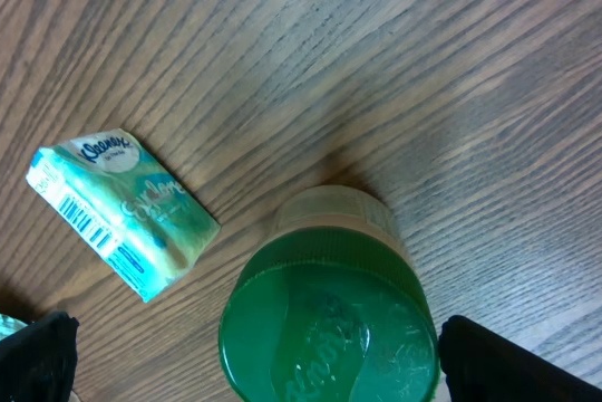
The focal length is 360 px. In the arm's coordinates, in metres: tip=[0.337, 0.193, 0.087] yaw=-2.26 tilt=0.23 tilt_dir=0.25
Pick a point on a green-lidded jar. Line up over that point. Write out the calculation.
Green-lidded jar: at (329, 336)
Where the gripper would land: (272, 313)
Error right in the picture ~ 0.016 m
Error up in the picture ~ -0.005 m
Picture right, in the arm's axes = (cos(yaw), sin(yaw)) = (cos(-2.26), sin(-2.26)) = (-0.636, -0.772)
Picture up, in the arm's axes = (-sin(yaw), cos(yaw)) = (0.772, -0.636)
Move = error right * picture right + error up * picture up = 0.016 * (-0.636, -0.772) + (-0.005) * (0.772, -0.636) = (-0.014, -0.009) m
New position = tip + move = (0.337, 0.193) + (-0.014, -0.009) = (0.323, 0.184) m
Length of the move = sqrt((-0.014)**2 + (-0.009)**2) = 0.017 m
Lined up already (within 0.02 m)? 0.017 < 0.02, so yes
